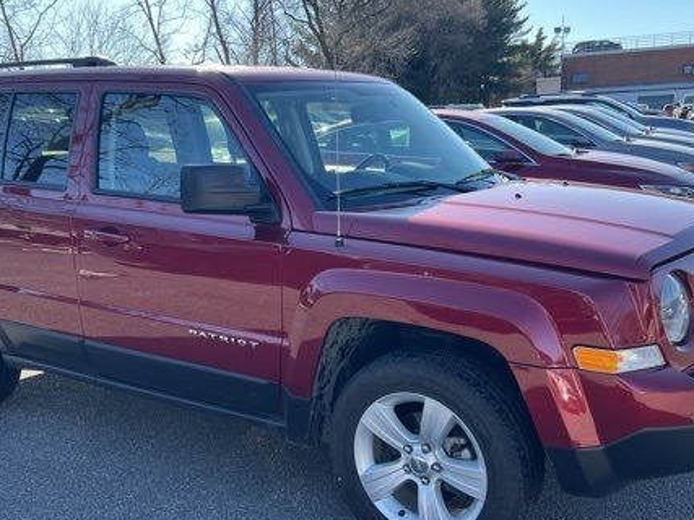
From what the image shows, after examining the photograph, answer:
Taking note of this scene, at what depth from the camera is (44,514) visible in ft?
12.3

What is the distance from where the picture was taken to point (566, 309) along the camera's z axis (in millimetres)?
2893

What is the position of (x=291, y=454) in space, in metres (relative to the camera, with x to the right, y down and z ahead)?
(-0.28, 0.98, 4.34)

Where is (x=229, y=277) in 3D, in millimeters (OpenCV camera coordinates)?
(-494, 72, 3642)

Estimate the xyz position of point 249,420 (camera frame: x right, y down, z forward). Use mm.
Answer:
(-426, 700, 3751)

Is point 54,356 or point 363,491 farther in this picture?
point 54,356

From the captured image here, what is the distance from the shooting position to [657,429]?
9.42 ft

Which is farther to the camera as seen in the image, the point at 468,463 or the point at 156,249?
the point at 156,249

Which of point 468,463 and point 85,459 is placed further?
point 85,459

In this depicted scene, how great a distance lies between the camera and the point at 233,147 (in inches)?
147

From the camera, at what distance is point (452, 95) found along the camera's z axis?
47.4 meters

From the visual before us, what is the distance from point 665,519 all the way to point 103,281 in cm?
273

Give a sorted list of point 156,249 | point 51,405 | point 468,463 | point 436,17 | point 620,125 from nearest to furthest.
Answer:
point 468,463, point 156,249, point 51,405, point 620,125, point 436,17

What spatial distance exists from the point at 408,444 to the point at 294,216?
100cm

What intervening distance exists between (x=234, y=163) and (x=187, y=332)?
78cm

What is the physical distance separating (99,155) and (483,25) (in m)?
46.9

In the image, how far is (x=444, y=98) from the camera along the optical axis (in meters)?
46.7

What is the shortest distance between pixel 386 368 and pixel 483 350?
14.7 inches

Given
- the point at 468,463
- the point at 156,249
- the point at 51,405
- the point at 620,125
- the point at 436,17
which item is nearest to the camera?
the point at 468,463

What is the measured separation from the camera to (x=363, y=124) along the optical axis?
13.6 ft

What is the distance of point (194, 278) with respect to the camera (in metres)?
3.75

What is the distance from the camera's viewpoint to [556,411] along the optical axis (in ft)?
9.68

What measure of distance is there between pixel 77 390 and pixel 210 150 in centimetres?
226
